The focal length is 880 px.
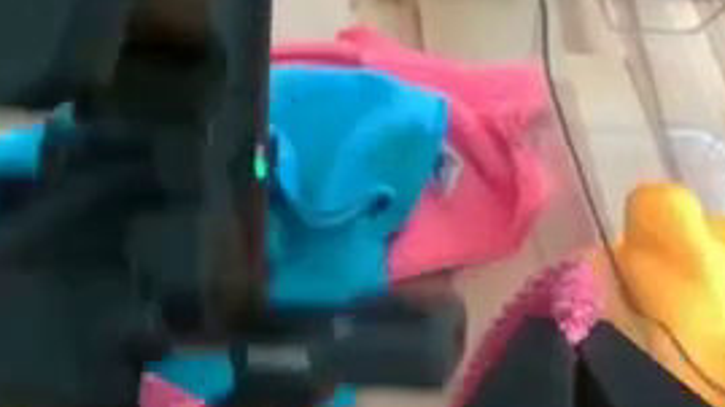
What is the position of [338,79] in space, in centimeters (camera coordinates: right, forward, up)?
(-1.0, 41.7, 5.8)

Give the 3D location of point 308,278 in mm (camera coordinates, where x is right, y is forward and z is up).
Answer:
(-23, 402, -34)

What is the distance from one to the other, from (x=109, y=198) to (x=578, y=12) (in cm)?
44.3

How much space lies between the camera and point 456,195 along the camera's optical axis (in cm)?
42.6

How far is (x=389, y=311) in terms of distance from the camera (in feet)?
0.82

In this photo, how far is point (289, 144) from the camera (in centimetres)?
39.9

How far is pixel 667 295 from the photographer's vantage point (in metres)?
0.33

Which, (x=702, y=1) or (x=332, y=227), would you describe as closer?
(x=332, y=227)

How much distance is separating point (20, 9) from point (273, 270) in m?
0.24

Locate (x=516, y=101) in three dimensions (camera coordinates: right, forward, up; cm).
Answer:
(9.1, 50.9, 6.0)

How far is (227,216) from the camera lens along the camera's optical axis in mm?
233

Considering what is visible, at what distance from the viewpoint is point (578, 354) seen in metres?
0.09

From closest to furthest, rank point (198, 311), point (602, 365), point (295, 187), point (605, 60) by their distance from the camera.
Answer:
point (602, 365), point (198, 311), point (295, 187), point (605, 60)

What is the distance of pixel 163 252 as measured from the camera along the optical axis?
20.8cm

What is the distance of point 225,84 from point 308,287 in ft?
0.59

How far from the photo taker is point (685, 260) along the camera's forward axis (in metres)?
0.33

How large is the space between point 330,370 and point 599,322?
5.91 inches

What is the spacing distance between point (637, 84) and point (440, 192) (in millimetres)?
199

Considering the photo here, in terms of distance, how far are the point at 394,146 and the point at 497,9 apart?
221mm

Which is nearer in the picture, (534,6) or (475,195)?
(475,195)

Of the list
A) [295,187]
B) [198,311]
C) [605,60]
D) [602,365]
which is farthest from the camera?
[605,60]

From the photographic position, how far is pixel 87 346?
0.678ft
